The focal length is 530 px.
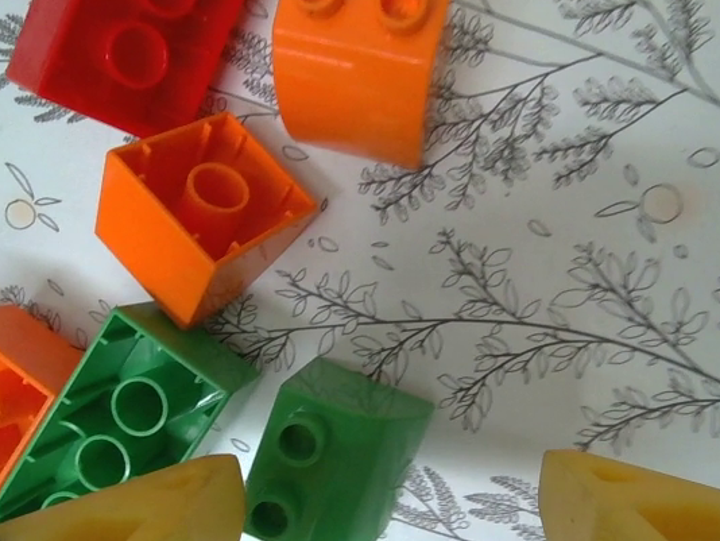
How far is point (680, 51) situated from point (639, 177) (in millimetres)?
29

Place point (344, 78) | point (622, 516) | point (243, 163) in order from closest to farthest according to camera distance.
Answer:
point (622, 516) < point (344, 78) < point (243, 163)

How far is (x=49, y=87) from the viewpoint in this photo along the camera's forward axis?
0.10 metres

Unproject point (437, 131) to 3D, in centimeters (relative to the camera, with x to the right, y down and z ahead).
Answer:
(1.8, -3.3, 12.4)

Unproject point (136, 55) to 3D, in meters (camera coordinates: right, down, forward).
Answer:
(-0.046, -0.044, 0.111)

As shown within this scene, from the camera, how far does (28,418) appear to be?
0.412 feet

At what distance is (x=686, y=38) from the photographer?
0.12 metres

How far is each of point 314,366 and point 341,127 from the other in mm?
54

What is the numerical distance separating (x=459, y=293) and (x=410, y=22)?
0.06 metres

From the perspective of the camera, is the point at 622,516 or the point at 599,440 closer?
the point at 622,516

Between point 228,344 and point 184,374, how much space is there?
0.052 ft

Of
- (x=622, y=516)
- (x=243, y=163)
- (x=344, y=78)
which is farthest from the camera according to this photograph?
(x=243, y=163)

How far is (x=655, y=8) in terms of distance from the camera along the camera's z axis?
116 millimetres

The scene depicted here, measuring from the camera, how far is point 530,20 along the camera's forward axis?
120mm

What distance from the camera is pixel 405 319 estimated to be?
12.7 centimetres

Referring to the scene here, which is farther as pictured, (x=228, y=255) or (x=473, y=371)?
(x=473, y=371)

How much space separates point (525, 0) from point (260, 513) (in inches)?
4.92

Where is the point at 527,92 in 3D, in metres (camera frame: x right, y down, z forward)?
(0.039, -0.041, 0.121)

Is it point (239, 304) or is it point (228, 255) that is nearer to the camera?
point (228, 255)

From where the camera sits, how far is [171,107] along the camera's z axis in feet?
0.39

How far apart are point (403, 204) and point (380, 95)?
31mm

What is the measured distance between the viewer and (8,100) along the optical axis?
142 mm

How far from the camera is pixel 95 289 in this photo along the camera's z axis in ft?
0.46
